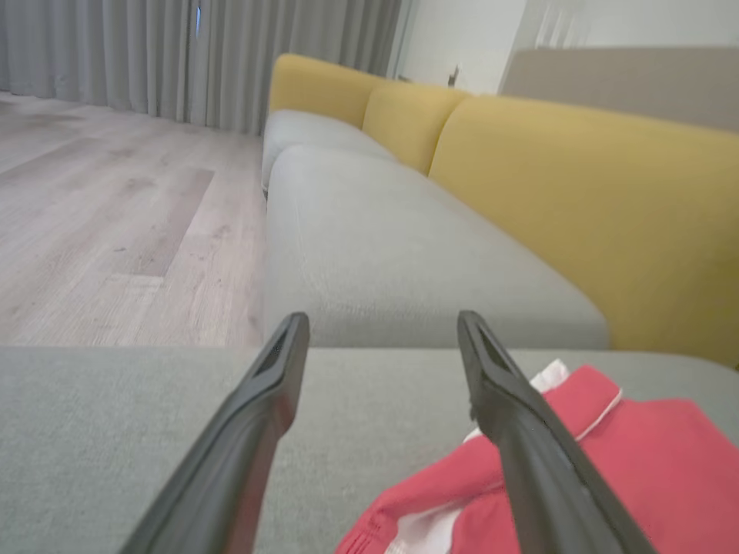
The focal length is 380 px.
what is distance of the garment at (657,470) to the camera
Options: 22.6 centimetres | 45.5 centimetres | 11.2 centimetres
22.6 centimetres
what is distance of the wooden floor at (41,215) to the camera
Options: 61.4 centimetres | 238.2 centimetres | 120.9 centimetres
120.9 centimetres
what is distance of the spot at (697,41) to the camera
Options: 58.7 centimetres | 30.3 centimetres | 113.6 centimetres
113.6 centimetres
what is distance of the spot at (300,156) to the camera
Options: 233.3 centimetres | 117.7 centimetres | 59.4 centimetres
117.7 centimetres
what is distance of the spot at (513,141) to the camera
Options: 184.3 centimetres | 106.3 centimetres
106.3 centimetres
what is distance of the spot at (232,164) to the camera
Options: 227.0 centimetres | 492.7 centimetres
227.0 centimetres
